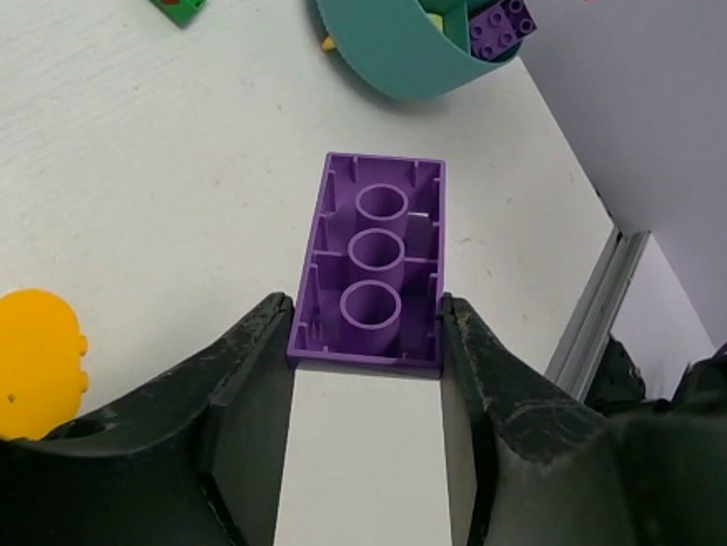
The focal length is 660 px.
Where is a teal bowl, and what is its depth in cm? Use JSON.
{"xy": [376, 22], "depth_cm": 42.8}
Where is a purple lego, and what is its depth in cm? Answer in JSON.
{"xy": [373, 277], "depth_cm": 15.1}
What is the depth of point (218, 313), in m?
0.36
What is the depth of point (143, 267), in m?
0.34
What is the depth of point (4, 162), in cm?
30.6
